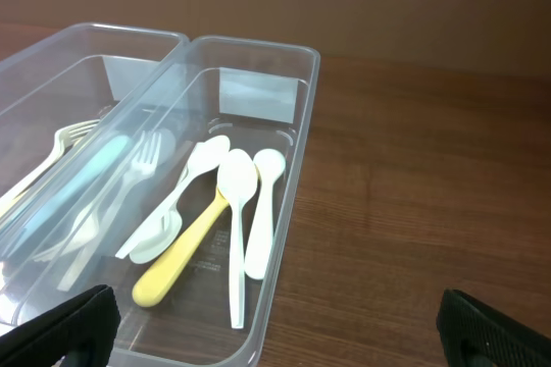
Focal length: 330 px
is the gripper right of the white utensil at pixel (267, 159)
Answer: Yep
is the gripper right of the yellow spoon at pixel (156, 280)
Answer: Yep
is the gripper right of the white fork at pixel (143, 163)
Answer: Yep
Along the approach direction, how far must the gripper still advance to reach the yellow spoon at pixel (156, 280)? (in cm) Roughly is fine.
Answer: 11 cm in the pointing direction.
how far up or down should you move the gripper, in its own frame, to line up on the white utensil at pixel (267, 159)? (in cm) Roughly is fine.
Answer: It's 5 cm down in the gripper's frame.
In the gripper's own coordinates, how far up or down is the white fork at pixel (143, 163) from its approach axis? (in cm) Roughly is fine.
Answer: Move 5 cm down.
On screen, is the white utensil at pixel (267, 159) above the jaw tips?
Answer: Yep.
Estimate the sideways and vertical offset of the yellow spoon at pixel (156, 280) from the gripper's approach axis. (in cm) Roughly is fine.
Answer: Shift 9 cm left and 9 cm down.
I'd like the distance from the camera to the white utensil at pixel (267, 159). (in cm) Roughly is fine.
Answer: Roughly 35 cm from the viewpoint.
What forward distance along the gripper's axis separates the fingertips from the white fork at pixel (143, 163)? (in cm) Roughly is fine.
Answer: About 23 cm, forward only.
